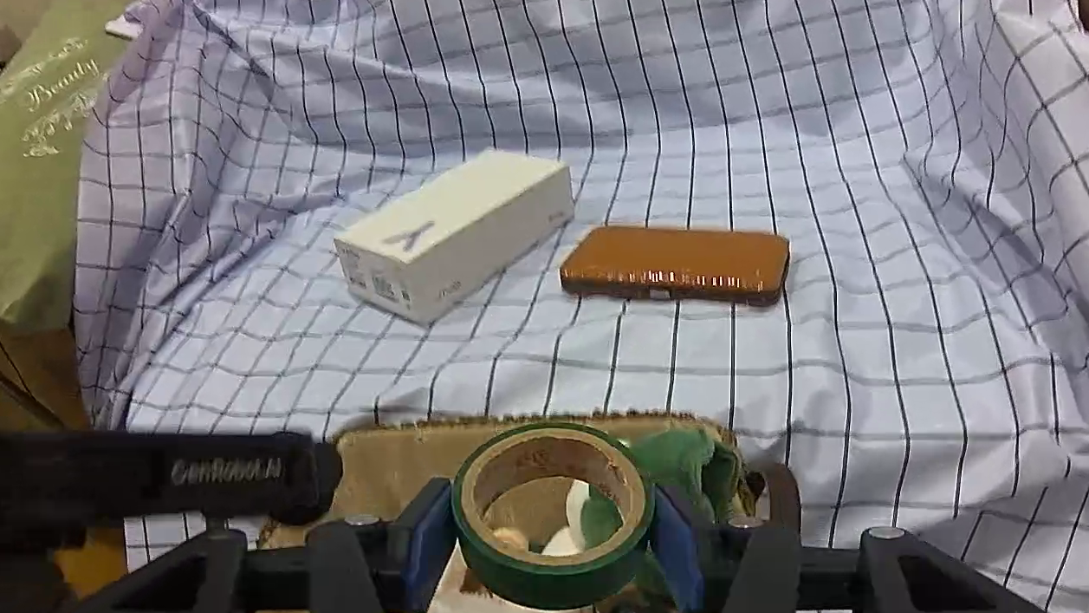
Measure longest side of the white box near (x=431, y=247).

20.0cm

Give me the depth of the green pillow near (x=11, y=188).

41.1cm

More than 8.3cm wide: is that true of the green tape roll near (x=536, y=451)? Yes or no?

no

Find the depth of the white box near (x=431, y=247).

44.1cm

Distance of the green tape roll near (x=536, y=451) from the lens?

15.2cm

